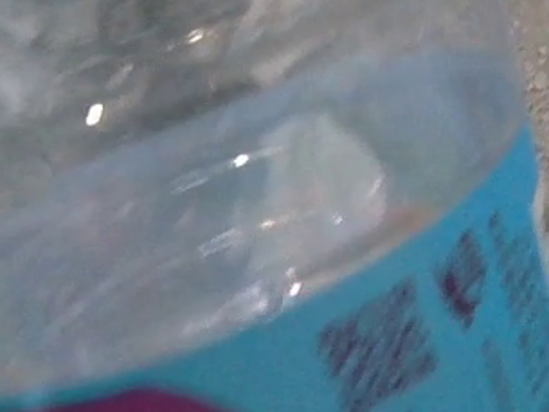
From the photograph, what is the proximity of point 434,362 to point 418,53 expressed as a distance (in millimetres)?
89

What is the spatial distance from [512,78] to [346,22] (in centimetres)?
3.8

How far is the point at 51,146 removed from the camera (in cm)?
11.2

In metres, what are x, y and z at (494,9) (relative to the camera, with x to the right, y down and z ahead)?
(0.043, -0.038, 0.137)

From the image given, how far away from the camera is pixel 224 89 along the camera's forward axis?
0.399ft

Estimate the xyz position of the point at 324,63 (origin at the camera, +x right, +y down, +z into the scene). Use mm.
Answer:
(9, -25, 127)

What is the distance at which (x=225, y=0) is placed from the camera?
119 millimetres

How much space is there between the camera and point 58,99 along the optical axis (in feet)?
0.366

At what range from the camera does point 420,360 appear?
0.054 m

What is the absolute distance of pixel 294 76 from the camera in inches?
4.94

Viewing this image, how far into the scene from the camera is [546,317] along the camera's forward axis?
64 mm

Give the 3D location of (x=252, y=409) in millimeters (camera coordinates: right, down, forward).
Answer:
(-2, 15, 52)

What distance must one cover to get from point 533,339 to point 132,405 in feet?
0.114

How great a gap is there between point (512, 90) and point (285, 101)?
0.158 feet

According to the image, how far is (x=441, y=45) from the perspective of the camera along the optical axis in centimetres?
13.4

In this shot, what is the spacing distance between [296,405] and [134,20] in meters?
0.080

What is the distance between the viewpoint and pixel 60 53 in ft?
0.364
